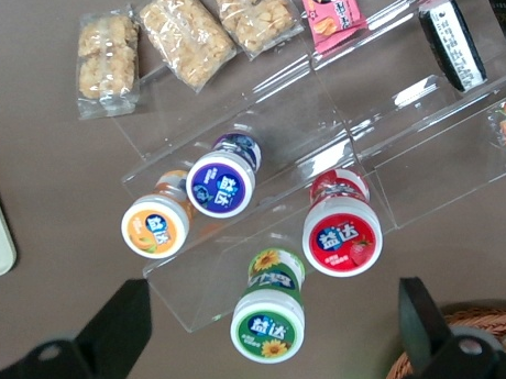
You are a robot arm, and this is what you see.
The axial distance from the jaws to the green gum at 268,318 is 0.14 m.
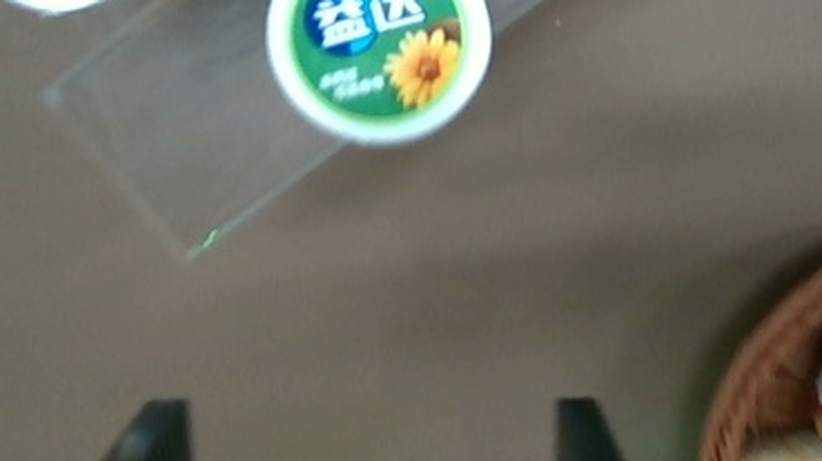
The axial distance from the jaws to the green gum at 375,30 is 0.06 m.
